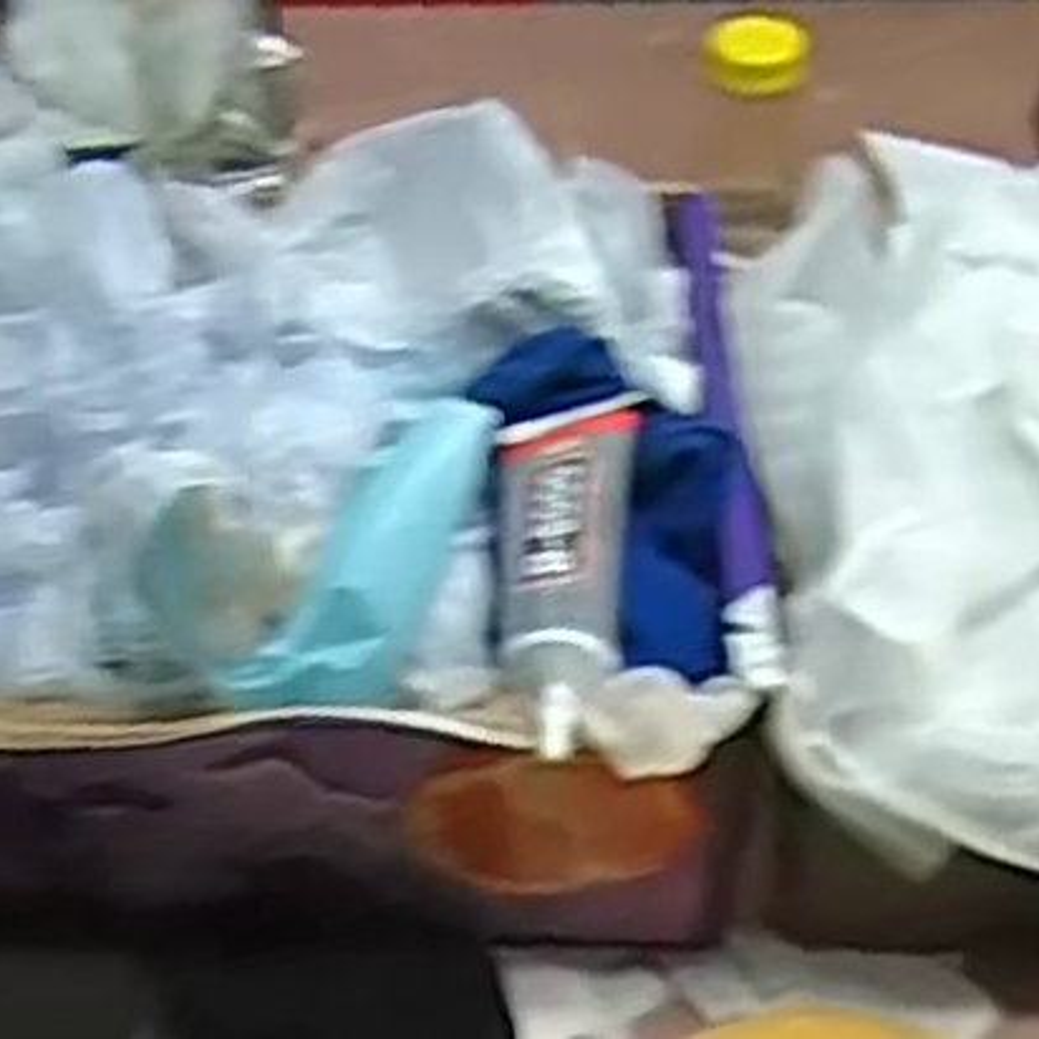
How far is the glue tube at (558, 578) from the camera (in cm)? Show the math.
Edges: (574, 409), (545, 760)
Real span ≈ 12.6 cm
Apparent span = √((574 - 545)² + (760 - 409)²) = 352 px
Focal length ≈ 1980 px
Depth = focal length × real span / apparent span = 1980 × 12.6 / 352 = 70.9 cm
